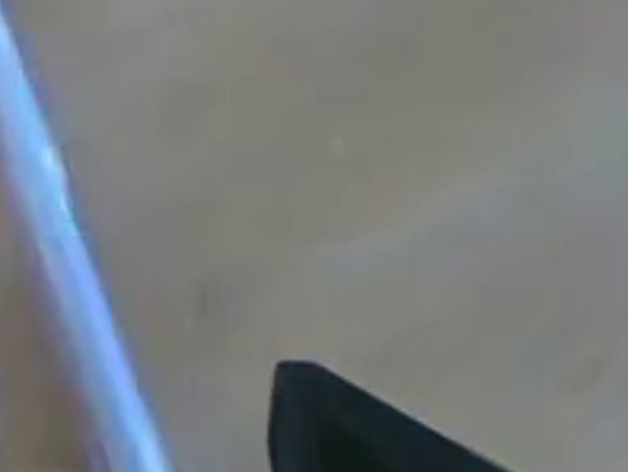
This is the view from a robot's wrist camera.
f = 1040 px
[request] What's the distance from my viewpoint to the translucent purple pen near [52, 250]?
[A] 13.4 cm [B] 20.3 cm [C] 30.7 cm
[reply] [A]
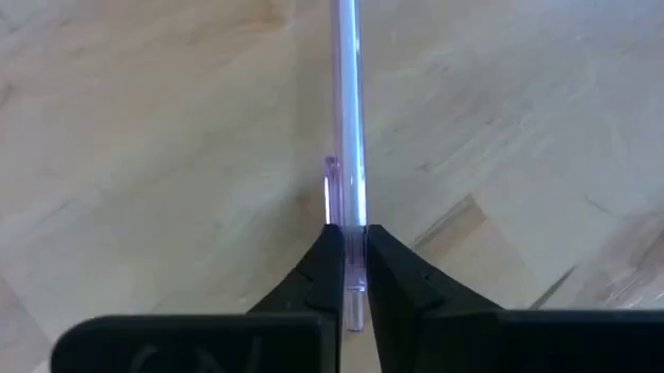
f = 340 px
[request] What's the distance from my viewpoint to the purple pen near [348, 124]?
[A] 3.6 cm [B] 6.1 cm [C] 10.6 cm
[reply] [C]
